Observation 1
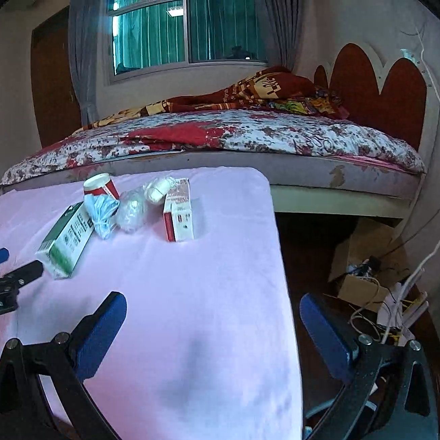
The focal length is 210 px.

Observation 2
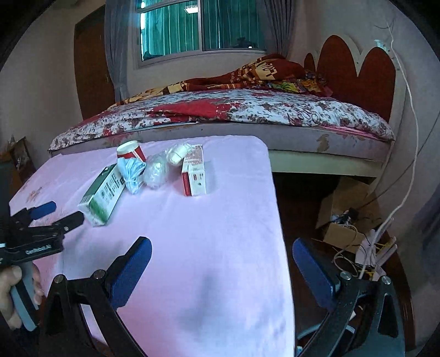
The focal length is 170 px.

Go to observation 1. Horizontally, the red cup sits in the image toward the left.
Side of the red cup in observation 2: left.
